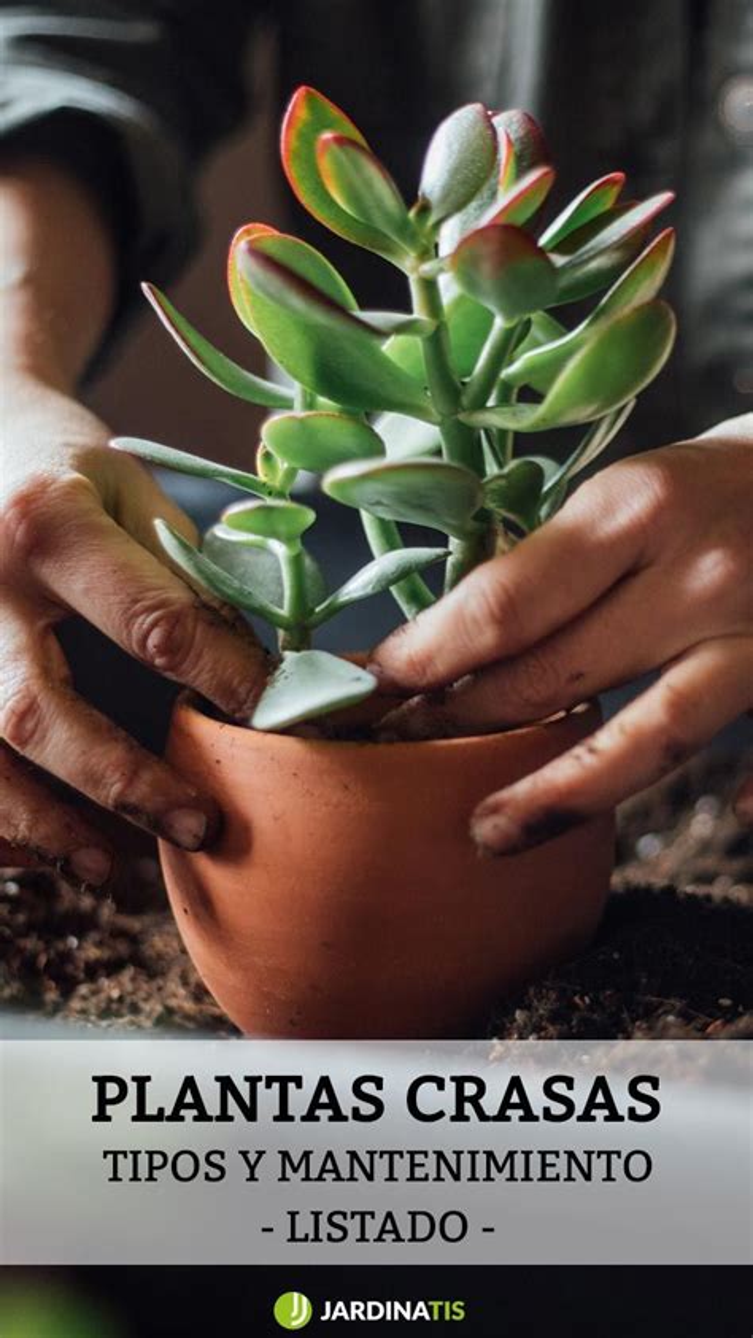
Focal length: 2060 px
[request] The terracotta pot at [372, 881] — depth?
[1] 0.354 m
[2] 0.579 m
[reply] [2] 0.579 m
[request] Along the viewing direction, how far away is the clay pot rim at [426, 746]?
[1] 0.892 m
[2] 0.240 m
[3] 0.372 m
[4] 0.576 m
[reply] [4] 0.576 m
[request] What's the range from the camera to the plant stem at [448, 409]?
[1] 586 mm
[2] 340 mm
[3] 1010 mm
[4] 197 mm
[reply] [1] 586 mm
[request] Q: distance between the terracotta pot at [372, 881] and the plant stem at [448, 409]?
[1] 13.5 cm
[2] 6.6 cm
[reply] [1] 13.5 cm
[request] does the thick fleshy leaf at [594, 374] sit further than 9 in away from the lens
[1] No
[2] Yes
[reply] [2] Yes
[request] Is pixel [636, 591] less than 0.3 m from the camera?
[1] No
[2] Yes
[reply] [1] No
